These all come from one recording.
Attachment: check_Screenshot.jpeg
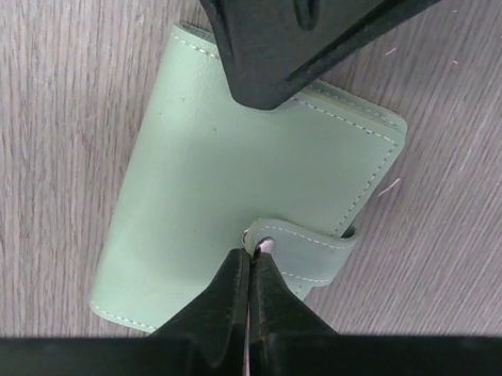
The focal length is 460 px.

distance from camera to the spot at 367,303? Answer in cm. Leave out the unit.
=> 19.3
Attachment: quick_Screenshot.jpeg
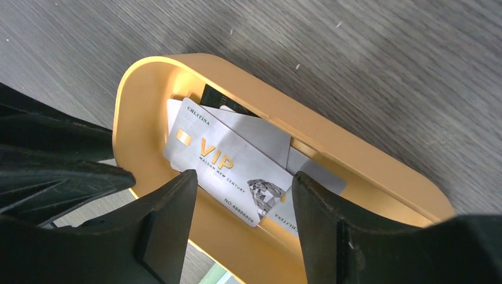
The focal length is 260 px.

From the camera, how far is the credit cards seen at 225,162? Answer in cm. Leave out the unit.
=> 16.5
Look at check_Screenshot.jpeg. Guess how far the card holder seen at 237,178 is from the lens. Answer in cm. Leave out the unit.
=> 14.0
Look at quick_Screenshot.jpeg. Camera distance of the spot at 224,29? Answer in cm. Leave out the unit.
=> 14.4
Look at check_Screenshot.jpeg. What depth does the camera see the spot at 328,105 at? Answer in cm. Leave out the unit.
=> 13.0
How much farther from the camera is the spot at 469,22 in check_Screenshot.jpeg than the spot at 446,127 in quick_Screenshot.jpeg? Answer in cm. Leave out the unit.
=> 2.6
